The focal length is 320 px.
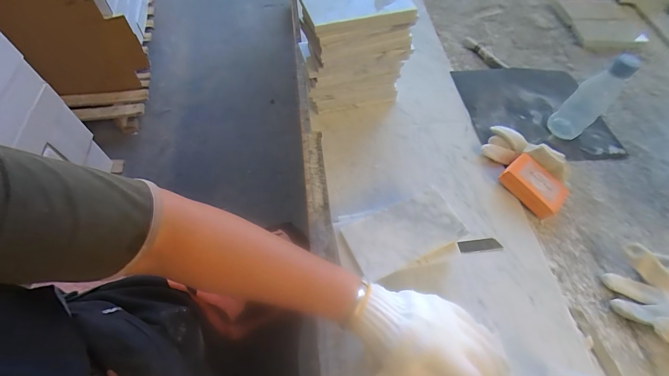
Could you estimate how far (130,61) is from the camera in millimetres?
1185

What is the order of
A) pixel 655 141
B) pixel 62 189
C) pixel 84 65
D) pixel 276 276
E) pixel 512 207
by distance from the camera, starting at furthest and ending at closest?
1. pixel 84 65
2. pixel 655 141
3. pixel 512 207
4. pixel 276 276
5. pixel 62 189

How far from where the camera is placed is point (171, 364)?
37.6 centimetres

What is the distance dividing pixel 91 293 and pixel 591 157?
0.820 metres

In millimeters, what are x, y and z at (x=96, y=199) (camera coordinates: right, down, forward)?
(-169, 8, 225)

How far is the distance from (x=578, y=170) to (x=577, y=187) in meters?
0.041

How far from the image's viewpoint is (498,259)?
460mm

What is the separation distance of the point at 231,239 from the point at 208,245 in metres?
0.021

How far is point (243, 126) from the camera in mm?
1379

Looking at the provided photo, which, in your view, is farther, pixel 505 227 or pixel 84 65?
pixel 84 65

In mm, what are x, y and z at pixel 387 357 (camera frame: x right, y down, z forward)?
(51, 165, 310)

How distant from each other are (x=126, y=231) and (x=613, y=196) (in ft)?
2.261

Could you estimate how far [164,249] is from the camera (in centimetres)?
26.3

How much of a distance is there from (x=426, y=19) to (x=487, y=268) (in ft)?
1.803

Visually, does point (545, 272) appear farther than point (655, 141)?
No

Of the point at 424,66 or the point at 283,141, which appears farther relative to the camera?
the point at 283,141

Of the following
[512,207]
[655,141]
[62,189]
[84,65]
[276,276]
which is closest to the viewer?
[62,189]

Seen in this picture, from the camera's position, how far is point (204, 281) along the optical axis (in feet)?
0.947

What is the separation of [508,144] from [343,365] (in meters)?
0.434

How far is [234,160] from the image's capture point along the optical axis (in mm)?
1324

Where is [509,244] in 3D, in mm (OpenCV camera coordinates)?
(258, 84, 470)

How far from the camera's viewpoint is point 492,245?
1.537 ft

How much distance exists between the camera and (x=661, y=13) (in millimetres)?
790
